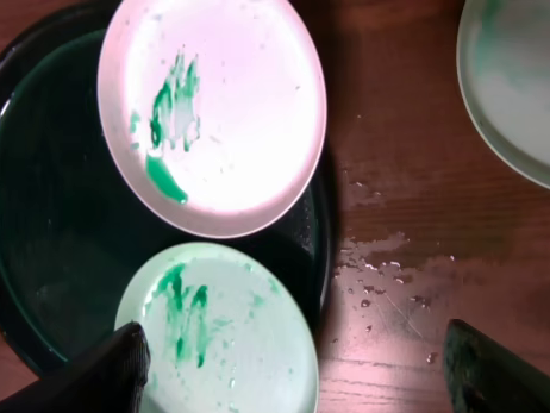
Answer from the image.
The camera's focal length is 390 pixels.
Estimate how far the dark tray at [62, 233] sits to the left or right of the gripper tips. In mm, please. Reply in plain English.
212 mm to the left, more or less.
How should I move — left/right, up/down — so the gripper aims at the smeared plate at [213, 93], in mm? Reply in plain English.
Shift 55 mm to the left and 34 mm up.
How far does the hand have to reach forward to get level with the smeared plate at [213, 93], in mm? Reply in plain English.
Still 215 mm.
Tell me the along-axis distance from the gripper's tips to the dark tray at [62, 233]. In mm, please. Reply in plain English.
The dark tray at [62, 233]: 244 mm.
